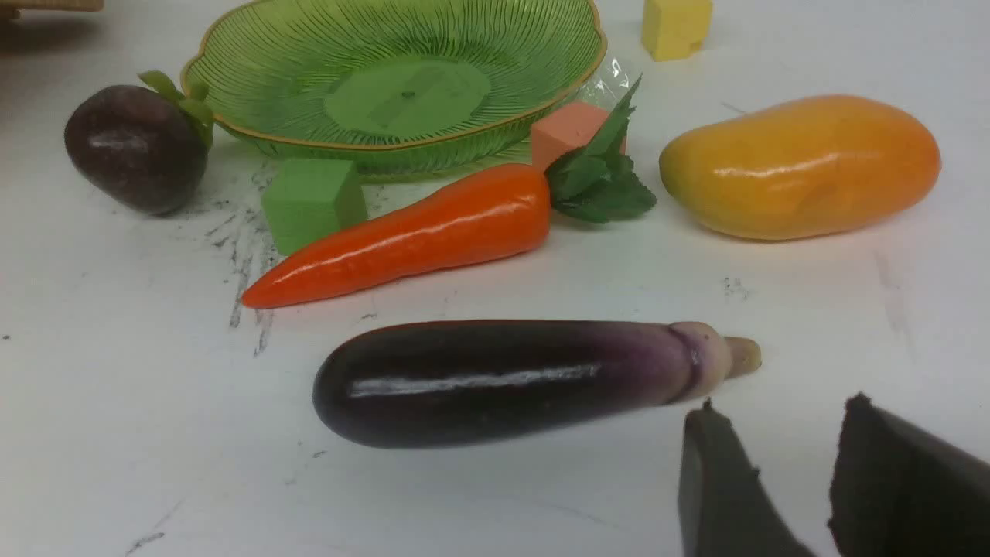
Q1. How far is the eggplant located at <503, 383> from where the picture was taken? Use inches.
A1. Roughly 9.3 in from the viewpoint.

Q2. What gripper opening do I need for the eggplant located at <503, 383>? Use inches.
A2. About 1.6 in, judging by the image.

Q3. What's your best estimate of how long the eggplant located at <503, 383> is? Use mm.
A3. About 168 mm.

